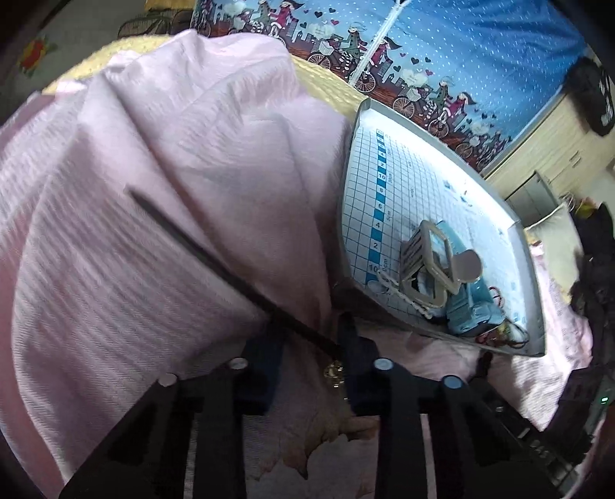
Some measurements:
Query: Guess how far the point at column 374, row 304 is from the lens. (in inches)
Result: roughly 4.6 in
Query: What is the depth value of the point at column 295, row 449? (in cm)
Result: roughly 8.3 cm
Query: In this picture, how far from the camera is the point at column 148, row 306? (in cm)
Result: roughly 7.7 cm
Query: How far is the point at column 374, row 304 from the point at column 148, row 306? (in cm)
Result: roughly 10.5 cm
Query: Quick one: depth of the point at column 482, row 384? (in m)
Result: roughly 0.138 m
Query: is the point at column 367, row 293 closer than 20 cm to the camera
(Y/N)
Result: Y
